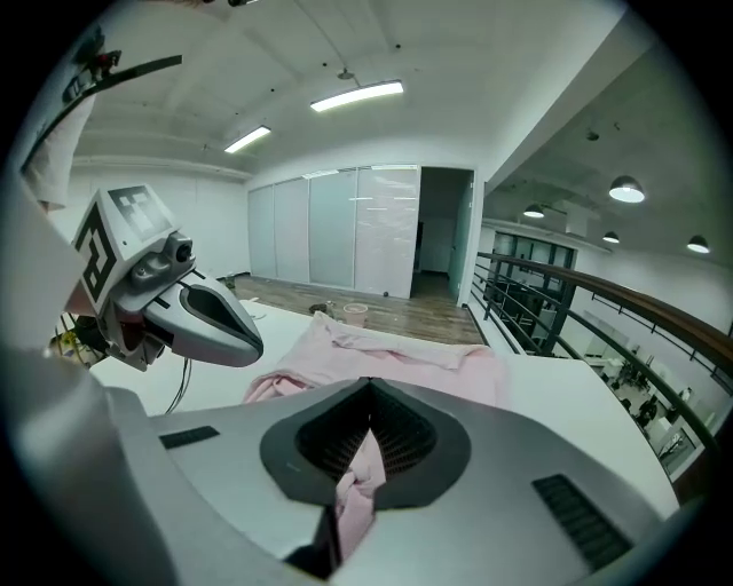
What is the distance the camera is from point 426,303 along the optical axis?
282.3 cm

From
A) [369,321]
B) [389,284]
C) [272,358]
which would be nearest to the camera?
[272,358]

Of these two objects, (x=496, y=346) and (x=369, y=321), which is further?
(x=369, y=321)

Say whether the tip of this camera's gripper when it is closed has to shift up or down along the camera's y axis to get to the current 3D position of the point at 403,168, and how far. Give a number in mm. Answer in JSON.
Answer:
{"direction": "up", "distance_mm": 2170}

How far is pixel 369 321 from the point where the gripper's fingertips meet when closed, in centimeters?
211.3

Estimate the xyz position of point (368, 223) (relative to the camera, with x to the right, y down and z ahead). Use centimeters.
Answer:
(-8.2, -124.5, 293.9)

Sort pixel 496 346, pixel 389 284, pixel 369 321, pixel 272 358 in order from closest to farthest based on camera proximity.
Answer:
pixel 272 358 < pixel 496 346 < pixel 369 321 < pixel 389 284

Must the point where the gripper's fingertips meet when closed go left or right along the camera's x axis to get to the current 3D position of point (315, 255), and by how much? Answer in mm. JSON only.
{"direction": "left", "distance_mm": 1161}

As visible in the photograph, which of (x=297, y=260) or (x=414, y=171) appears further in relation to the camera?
(x=297, y=260)

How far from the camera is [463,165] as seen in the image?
1993 millimetres

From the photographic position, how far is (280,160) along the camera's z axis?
2.987 m

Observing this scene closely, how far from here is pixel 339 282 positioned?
11.048ft

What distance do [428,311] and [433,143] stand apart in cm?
265.6

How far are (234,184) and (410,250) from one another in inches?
165.28

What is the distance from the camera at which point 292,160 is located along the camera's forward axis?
9.595 feet

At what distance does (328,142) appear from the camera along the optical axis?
2.655 meters

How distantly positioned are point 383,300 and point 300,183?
114.49 inches

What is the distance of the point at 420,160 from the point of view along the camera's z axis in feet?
7.586

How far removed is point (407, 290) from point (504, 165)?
2443 mm

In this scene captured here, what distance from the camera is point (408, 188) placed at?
8.565 feet

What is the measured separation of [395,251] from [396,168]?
1452 millimetres

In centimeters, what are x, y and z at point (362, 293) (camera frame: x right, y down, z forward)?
(-18.8, 0.2, 313.1)

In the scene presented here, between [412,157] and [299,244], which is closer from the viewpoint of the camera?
[412,157]

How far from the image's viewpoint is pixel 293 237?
133.53 inches

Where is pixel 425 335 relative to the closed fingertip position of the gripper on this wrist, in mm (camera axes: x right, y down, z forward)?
(617, 440, 1811)

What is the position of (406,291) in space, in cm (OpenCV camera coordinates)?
(60.0, -3.9, 307.3)

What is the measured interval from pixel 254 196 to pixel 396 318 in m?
4.305
